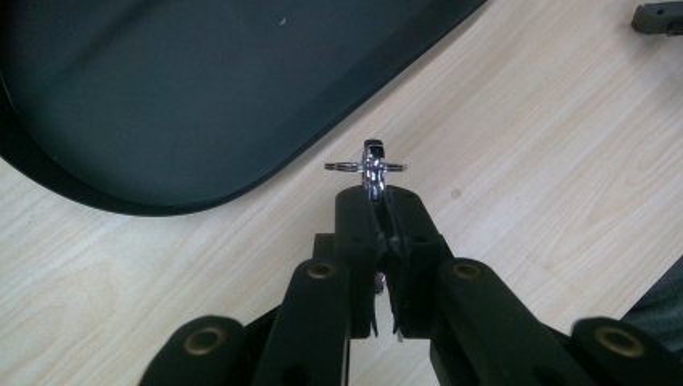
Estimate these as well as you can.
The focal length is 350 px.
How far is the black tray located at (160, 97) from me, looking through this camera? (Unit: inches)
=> 6.9
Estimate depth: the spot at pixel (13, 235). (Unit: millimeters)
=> 170
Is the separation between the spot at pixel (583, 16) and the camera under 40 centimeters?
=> Yes
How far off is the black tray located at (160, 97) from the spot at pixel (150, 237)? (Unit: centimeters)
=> 7.2
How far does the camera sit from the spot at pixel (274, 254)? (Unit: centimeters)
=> 19.5
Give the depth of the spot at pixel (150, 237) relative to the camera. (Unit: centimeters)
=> 18.2
